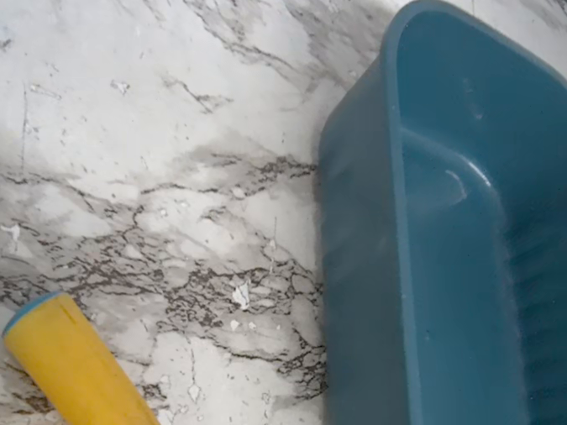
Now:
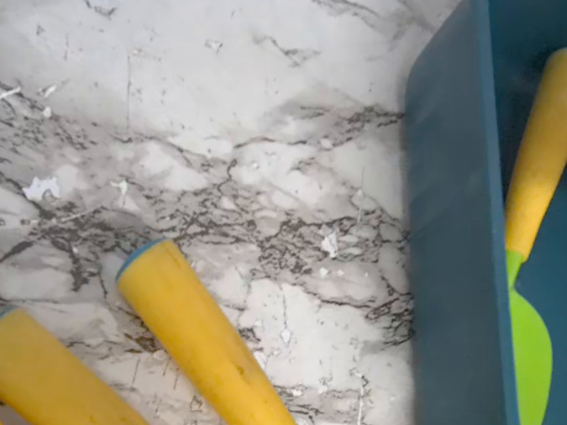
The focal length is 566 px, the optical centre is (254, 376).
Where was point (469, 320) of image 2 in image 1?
[377, 380]
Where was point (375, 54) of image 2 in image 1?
[289, 105]
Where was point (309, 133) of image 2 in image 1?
[221, 182]
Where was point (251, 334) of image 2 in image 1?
[156, 391]
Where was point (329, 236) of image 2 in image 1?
[241, 287]
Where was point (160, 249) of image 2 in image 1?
[54, 305]
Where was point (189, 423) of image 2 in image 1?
out of view
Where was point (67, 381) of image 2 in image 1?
out of view
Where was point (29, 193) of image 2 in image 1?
out of view
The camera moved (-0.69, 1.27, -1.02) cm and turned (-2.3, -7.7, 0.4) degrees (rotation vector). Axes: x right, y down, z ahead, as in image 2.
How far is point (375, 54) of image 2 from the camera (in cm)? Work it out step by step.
In image 1: (289, 105)
Lens distortion: small, but non-square pixels can throw off triangulation
Depth ≈ 28.0 cm
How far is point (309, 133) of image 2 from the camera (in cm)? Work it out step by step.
In image 1: (221, 182)
Lens distortion: small, but non-square pixels can throw off triangulation
Depth ≈ 25.7 cm
